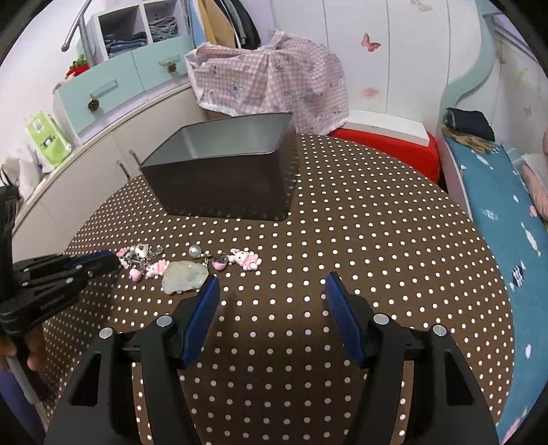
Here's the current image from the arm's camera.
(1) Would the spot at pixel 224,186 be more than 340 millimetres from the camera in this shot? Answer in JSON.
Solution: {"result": false}
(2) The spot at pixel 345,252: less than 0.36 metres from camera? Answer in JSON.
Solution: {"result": true}
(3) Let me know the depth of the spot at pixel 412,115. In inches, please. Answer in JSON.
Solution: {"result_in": 40.1}
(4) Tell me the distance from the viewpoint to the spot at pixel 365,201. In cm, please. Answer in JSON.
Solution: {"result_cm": 18.8}
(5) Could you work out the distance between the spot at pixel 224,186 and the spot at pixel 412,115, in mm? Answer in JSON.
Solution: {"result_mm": 1477}
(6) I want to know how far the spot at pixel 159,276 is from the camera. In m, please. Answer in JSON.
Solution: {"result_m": 0.169}
